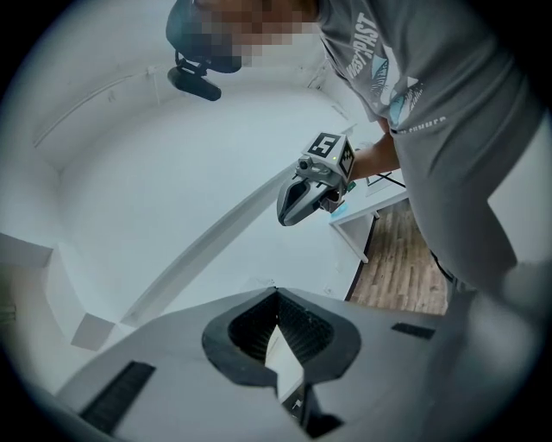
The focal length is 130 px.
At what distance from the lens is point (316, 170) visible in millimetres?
240

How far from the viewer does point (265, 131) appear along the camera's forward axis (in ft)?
3.943

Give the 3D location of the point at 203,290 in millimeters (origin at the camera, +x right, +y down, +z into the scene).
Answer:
(-500, 479, 765)

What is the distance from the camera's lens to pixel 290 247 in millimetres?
1112

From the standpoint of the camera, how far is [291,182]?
267 mm

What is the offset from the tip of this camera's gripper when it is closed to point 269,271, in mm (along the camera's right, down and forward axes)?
(-65, 345, 872)

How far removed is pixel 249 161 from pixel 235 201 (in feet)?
1.259

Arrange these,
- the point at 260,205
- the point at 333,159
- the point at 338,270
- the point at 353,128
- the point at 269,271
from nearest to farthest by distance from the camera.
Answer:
the point at 333,159 → the point at 269,271 → the point at 260,205 → the point at 338,270 → the point at 353,128

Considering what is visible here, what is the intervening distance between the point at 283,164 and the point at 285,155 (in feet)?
0.421

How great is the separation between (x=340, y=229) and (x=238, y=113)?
1710mm

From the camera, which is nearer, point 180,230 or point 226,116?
point 180,230

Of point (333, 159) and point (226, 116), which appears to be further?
point (226, 116)

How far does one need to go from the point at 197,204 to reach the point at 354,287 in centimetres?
169.9

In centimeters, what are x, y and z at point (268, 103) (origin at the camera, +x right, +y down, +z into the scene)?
(-11.2, -162.6, 143.3)

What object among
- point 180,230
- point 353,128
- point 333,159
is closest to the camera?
point 333,159

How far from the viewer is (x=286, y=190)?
262mm

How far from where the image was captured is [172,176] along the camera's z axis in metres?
0.739

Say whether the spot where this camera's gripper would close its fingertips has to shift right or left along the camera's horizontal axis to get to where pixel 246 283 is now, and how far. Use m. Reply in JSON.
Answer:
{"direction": "left", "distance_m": 0.232}

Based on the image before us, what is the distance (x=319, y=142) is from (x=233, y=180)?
2.645 feet

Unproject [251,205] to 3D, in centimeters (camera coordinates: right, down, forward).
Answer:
(-21.4, -13.4, 108.2)

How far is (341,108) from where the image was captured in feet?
9.158

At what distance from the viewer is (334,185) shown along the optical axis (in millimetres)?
223

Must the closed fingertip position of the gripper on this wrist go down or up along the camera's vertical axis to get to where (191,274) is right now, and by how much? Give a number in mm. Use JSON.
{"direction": "down", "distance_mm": 312}

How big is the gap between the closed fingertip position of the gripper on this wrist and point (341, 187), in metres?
0.206

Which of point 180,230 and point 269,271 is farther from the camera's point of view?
point 269,271

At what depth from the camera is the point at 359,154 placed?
0.846ft

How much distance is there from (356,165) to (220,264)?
94.7 centimetres
